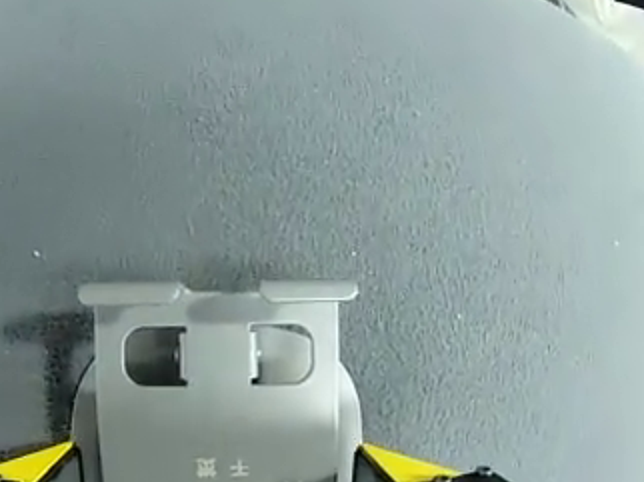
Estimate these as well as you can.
From the viewpoint of this shot, is the grey metal phone stand at (213, 433) under 40 millimetres away? (yes/no) -> no
I'd like the distance from the camera to point (397, 319). (in mm) Reply in plain English. -> Point (397, 319) sits about 124 millimetres away.
Please compute the straight-line distance between the grey metal phone stand at (213, 433) and point (253, 23). (in mm) Reply in plain English. -> Best guess: 129 millimetres.
